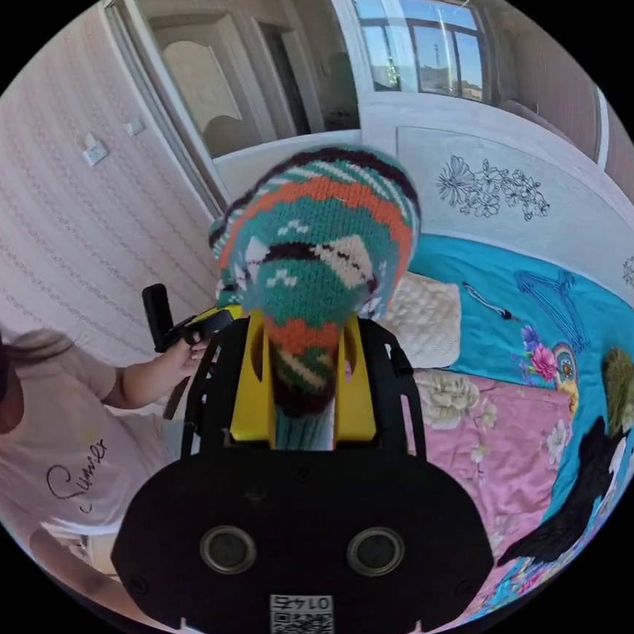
Q1. At what distance from the camera does the point at [375, 412] appear?
A1. Approx. 0.067 m.

Q2. What's the spatial distance between the point at [390, 400] and the point at [471, 215]?
A2. Approx. 0.847 m.

Q3. How far does the camera sit from the point at [425, 308]?
A3. Approx. 0.469 m.

Q4. What's the depth of the point at [413, 317] in this frame?
A4. Approx. 0.473 m.

Q5. what depth is the point at [390, 400] at
A5. Approx. 0.070 m.

Q6. Answer this for the image: the point at [220, 387] closer to the camera than the point at [471, 215]? (Y/N)
A6. Y.

Q7. Let me check the distance from the point at [469, 240] to the point at [425, 308].
A7. Approx. 0.480 m.

Q8. distance camera the point at [469, 240]
A8. Approx. 0.658 m.

